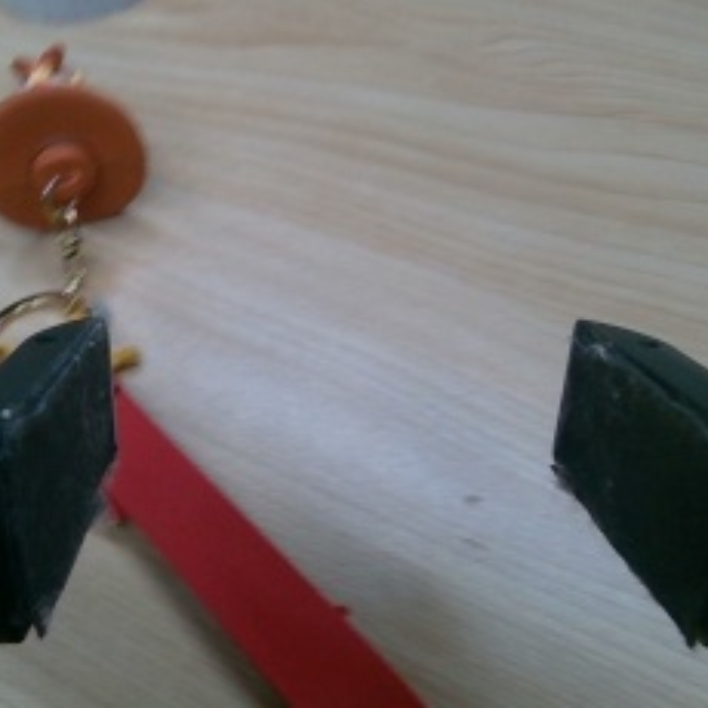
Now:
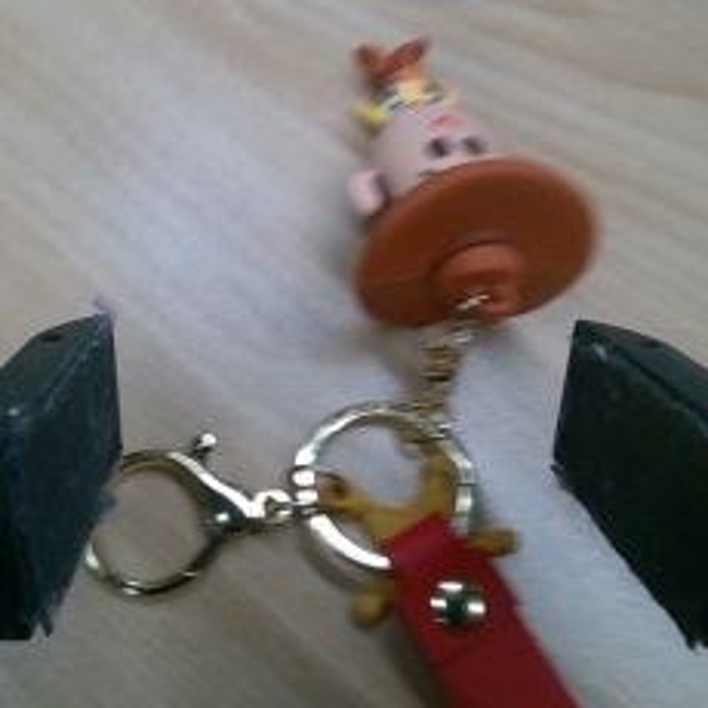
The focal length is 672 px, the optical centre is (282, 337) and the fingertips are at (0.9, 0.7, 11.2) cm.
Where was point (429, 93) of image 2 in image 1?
[51, 75]
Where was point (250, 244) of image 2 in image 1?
out of view
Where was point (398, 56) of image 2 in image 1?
[43, 60]
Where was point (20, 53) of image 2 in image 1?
out of view
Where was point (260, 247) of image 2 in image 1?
out of view
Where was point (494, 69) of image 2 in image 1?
[128, 56]
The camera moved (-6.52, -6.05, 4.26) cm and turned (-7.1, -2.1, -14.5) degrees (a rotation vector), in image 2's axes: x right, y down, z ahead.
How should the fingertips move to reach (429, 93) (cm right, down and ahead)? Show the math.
Same point in image 1: (51, 75)
Lens distortion: small
Without the rotation = (51, 75) rotated by (7.1, 2.1, 14.5) degrees = (151, -73)
Parallax in x = 151 - 429 = -278 px
Pixels from centre = 151 - 282 = -131 px
Depth = (focal length · move right - pixels from centre · move ahead) / parallax = (672 · (-6.52) - (-131) · 4.26) / (-278) = (-4381.44 - (-558.06)) / (-278) = -3823.38 / (-278) = 13.8 cm
Right of the camera = (x - centre x) · depth / focal length = (429 - 282) · 13.8 / 672 = 3.0 cm
Down from the camera = (y - centre y) · depth / focal length = (93 - 337) · 13.8 / 672 = -5.0 cm
From the fingertips = (right, down, depth) - fingertips = (3.0, -5.0, 13.8) - (0.9, 0.7, 11.2) = (2.1, -5.7, 2.6) cm
Is that point where the fingertips would close? no
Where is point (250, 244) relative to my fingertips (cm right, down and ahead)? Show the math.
Same point in image 1: out of view, so can't triangulate
Estimated depth ≈ 13.4 cm
Right of the camera = (x - centre x) · depth / focal length = (250 - 282) · 13.4 / 672 = -0.6 cm
Down from the camera = (y - centre y) · depth / focal length = (244 - 337) · 13.4 / 672 = -1.9 cm
From the fingertips = (right, down, depth) - fingertips = (-0.6, -1.9, 13.4) - (0.9, 0.7, 11.2) = (-1.5, -2.6, 2.2) cm
Is that point where the fingertips would close? no
